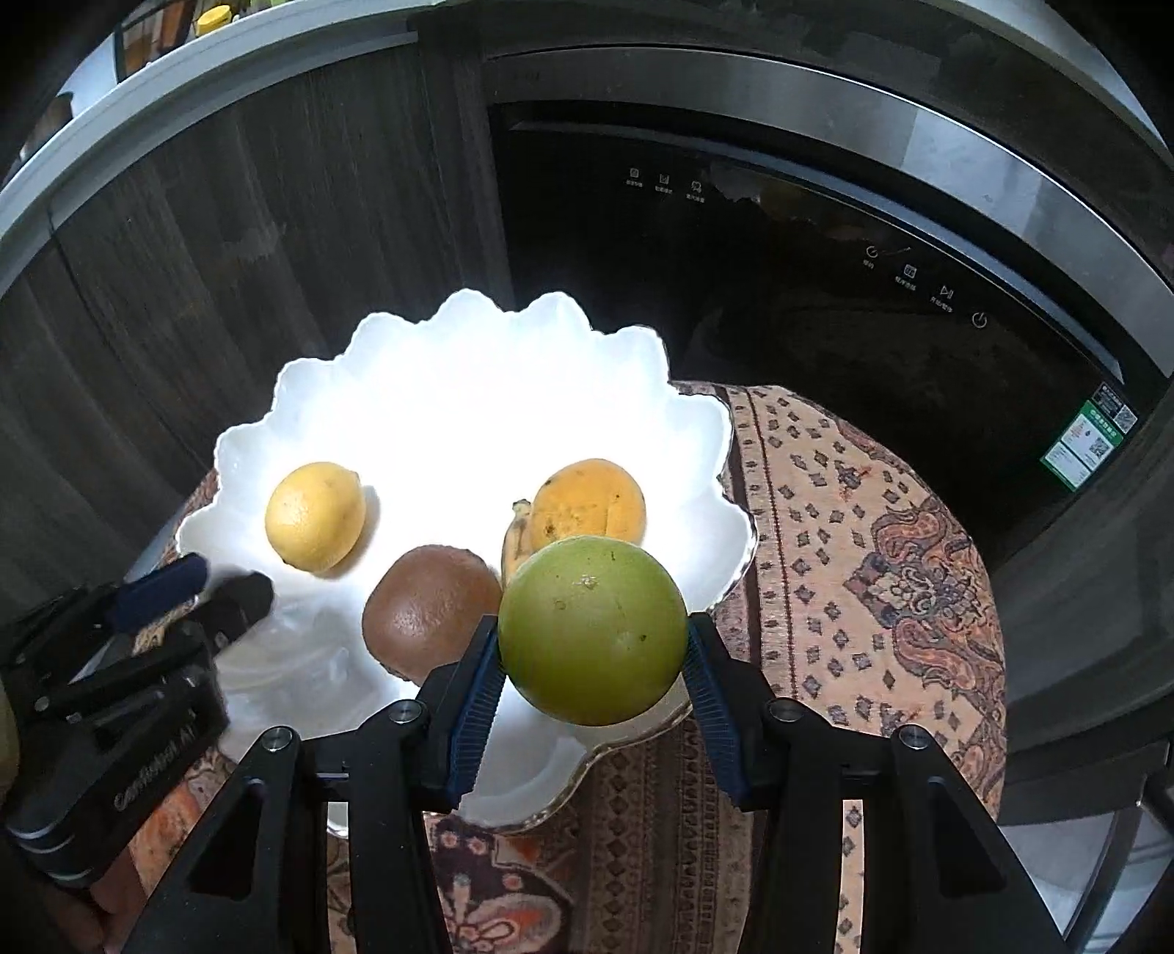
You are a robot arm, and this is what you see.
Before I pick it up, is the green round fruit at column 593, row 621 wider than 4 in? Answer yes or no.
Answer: No.
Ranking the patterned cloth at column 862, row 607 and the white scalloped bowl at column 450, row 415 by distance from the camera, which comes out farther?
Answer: white scalloped bowl
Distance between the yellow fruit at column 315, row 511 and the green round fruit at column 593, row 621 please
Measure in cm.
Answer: 17.3
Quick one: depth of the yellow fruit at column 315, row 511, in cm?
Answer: 19.5
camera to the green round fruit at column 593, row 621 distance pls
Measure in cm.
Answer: 9.2
